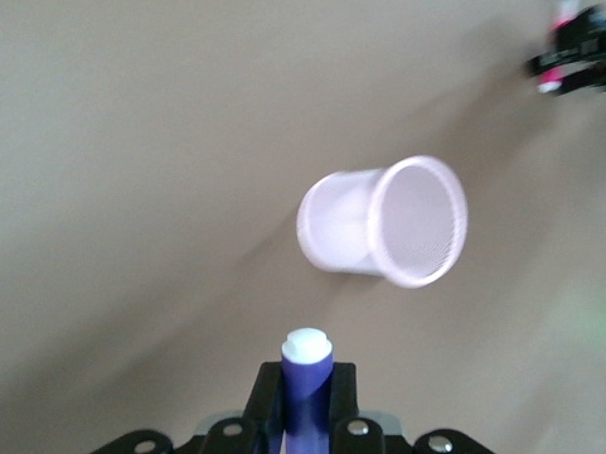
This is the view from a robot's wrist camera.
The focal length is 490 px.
How far away from the viewer does the purple pen at pixel (305, 397) sit? Give it in cm. Number only.
Answer:
15.2
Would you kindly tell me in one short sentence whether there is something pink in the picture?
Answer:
Yes, there is something pink in the picture.
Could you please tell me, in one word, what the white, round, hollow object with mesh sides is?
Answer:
Cup
Is point (289, 367) more than 10 centimeters from where the picture was taken? (Y/N)
Answer:
Y
Could you estimate how far point (234, 203) is from the camera? Give it in cm. Number only.
Answer:
35.5
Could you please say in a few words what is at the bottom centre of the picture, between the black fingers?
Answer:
A purple, white-tipped pen or marker
How far does point (310, 211) sit from the purple pen at pixel (305, 397)? Give it in cm. Number only.
Answer:
23.0
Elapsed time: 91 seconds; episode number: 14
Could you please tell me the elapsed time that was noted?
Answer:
91 seconds
